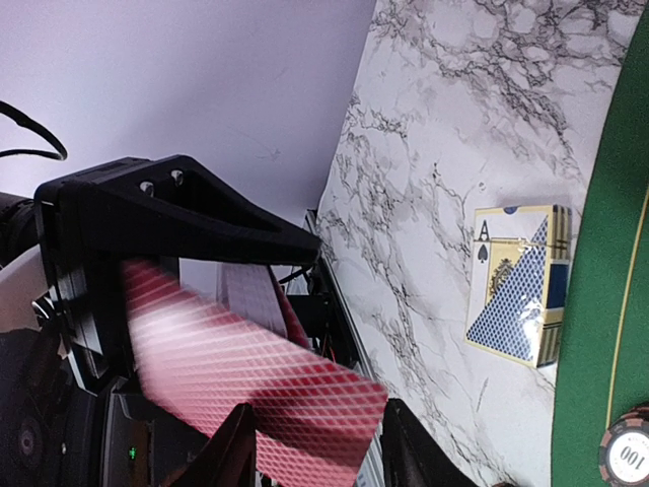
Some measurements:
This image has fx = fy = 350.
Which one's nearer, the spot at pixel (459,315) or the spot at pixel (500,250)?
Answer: The spot at pixel (500,250).
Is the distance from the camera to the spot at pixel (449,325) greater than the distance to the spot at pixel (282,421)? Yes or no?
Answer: Yes.
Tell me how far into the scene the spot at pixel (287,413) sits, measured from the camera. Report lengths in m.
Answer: 0.086 meters.
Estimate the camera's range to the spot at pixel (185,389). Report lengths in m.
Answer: 0.102 meters.
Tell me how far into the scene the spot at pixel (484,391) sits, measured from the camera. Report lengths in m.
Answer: 0.213 meters.
